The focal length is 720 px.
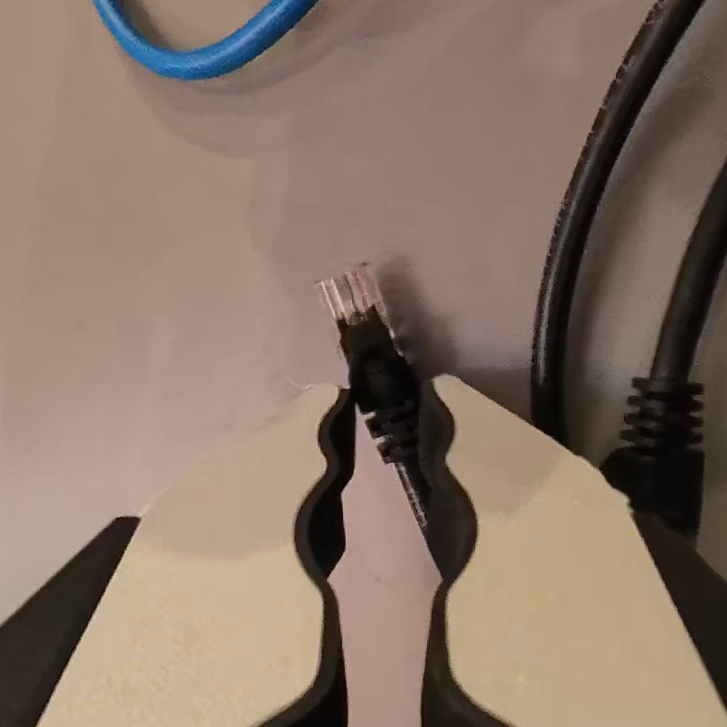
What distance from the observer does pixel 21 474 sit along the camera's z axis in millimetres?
214

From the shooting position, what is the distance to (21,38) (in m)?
0.21

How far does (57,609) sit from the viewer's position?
0.258ft

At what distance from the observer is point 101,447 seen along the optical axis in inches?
7.71

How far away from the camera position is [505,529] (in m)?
0.09

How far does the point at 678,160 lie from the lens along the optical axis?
0.12 meters

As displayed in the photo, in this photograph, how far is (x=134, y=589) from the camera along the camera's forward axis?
0.08 m

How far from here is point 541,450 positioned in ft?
0.34

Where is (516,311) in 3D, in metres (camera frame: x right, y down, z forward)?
(0.029, -0.008, 0.136)

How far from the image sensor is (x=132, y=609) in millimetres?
78
